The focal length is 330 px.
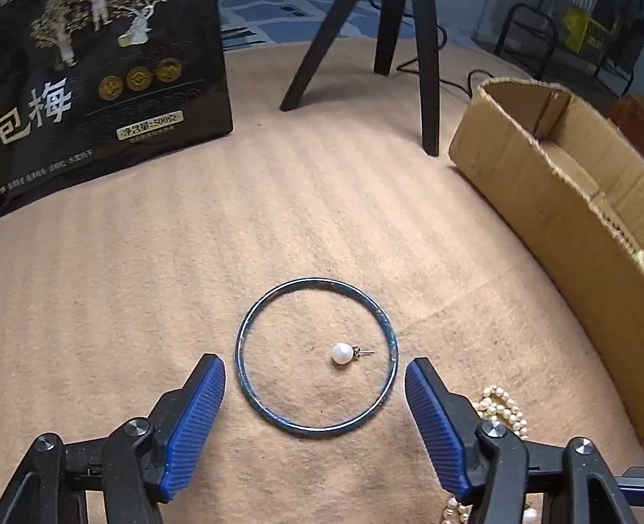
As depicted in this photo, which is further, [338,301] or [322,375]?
[338,301]

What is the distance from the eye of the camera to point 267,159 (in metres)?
0.21

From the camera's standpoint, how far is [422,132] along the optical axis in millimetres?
232

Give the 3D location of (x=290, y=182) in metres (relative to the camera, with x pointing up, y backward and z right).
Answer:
(0.047, -0.195, -0.019)

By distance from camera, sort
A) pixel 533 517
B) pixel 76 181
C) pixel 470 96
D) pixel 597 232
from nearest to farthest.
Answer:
pixel 533 517 → pixel 597 232 → pixel 76 181 → pixel 470 96

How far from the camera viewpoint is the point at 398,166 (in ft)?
0.70

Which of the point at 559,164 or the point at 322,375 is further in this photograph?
the point at 559,164

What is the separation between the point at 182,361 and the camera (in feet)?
0.43

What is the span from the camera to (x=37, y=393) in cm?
10.8

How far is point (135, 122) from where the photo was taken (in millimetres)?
181

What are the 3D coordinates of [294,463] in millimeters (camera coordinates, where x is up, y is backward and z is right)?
(-78, -112, -10)

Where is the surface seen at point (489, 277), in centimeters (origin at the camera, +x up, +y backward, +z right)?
(-0.8, -16.9, 9.3)

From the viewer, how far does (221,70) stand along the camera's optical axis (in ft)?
0.61

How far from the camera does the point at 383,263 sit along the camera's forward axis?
0.17 m

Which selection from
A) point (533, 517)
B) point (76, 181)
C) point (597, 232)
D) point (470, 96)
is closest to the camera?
point (533, 517)

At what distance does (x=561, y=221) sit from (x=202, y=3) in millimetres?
243

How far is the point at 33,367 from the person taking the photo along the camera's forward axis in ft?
0.38

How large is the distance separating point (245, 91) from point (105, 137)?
0.416ft

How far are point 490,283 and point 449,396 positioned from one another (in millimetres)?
98

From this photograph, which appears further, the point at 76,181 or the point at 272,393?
the point at 76,181

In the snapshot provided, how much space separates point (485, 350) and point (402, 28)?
539 mm

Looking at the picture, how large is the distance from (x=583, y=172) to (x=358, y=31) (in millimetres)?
363

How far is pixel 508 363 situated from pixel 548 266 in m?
0.07
